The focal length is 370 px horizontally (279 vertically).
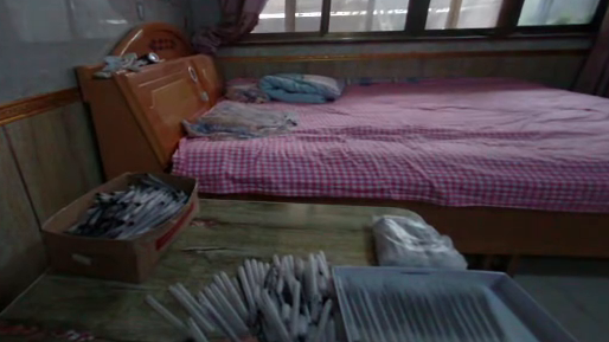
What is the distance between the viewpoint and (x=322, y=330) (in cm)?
49.2

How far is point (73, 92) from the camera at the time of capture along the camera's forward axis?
2.900 feet

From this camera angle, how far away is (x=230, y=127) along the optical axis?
4.211 feet

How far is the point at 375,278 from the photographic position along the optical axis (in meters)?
0.63

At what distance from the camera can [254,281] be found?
0.59 m

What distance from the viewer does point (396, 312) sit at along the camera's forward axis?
56.5cm

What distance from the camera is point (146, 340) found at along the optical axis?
0.47 metres

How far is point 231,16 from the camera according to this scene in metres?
2.25

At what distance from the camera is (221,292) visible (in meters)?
0.56
